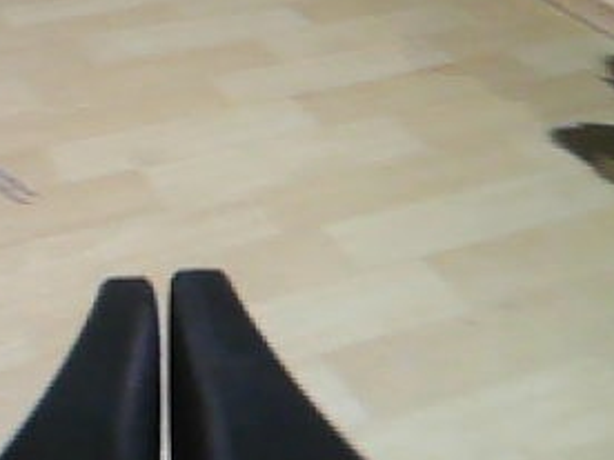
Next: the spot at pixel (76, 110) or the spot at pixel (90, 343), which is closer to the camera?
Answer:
spot at pixel (90, 343)
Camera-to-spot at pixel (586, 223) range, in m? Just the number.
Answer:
1.79
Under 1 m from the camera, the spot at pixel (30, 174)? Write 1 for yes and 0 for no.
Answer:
0
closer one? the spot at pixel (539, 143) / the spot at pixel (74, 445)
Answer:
spot at pixel (74, 445)
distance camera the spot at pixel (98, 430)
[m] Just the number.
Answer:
0.09
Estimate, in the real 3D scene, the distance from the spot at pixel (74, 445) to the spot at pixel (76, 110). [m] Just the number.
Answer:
1.90
